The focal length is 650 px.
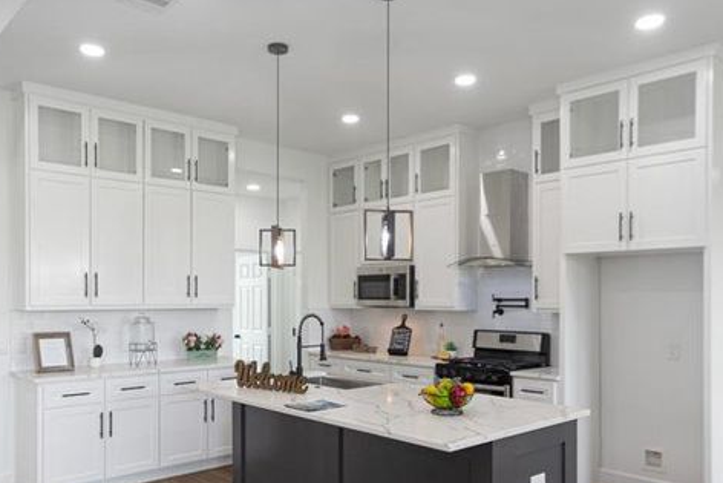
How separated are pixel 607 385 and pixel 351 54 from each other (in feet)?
10.6

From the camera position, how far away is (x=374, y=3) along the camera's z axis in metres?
3.58

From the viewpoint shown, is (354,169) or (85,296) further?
(354,169)

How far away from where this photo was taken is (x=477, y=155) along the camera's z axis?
6171 mm

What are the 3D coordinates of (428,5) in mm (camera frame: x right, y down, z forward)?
(359, -1283, 3614)

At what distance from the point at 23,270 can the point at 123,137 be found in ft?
4.42

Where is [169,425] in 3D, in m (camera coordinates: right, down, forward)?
(-1.57, 1.50, 5.18)

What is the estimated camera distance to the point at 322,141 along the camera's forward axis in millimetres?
6614

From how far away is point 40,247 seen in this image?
15.8 feet

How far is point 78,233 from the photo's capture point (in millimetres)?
5025

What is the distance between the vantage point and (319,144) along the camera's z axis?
6746 mm

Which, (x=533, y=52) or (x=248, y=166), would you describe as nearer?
(x=533, y=52)

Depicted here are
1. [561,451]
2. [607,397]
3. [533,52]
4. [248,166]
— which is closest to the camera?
[561,451]

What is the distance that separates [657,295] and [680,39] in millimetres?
1866

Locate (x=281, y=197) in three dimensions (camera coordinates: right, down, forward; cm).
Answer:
(-90, -48, 716)

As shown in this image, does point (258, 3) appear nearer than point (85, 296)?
Yes

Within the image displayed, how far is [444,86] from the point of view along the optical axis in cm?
494

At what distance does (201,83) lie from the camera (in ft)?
16.0

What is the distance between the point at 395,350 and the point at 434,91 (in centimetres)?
257

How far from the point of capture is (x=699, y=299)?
471 centimetres

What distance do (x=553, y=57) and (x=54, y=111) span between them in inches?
146

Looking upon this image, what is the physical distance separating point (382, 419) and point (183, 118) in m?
3.60

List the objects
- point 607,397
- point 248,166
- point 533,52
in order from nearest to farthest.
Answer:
point 533,52 → point 607,397 → point 248,166
